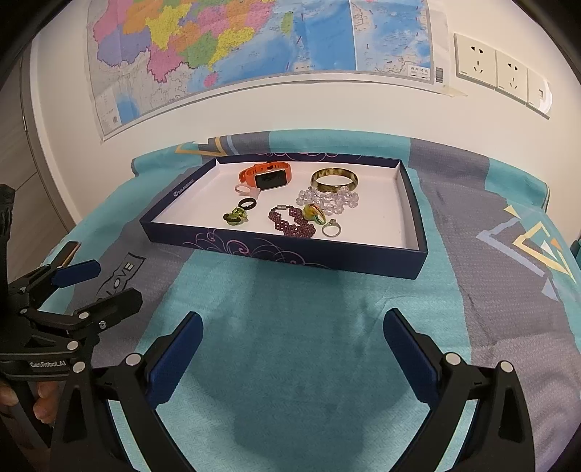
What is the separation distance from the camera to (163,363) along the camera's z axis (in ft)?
0.21

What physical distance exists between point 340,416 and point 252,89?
46.8 cm

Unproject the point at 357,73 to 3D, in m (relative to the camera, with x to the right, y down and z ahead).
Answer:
(0.108, -0.292, 0.268)

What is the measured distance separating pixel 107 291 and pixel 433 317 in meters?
0.31

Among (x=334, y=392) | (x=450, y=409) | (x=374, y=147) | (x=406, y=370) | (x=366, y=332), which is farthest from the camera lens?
(x=374, y=147)

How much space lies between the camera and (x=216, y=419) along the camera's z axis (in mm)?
101

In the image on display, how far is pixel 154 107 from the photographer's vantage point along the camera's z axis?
15.00 inches

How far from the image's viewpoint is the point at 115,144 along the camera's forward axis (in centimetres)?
48.0

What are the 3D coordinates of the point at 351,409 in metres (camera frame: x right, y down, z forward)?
(0.034, 0.091, 0.101)

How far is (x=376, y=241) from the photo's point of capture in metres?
0.20

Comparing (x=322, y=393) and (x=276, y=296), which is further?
(x=276, y=296)

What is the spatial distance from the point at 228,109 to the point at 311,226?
332mm

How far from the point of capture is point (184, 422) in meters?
0.10

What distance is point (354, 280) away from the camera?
16.8 cm

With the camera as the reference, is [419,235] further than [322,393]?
Yes

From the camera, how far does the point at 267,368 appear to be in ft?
0.41

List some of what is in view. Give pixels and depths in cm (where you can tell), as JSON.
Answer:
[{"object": "silver ring", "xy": [331, 230]}, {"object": "bed", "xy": [291, 363], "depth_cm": 12.7}, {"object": "tray", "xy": [414, 232], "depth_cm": 17.9}, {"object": "purple bracelet", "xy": [291, 223]}]

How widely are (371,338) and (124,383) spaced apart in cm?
13.8
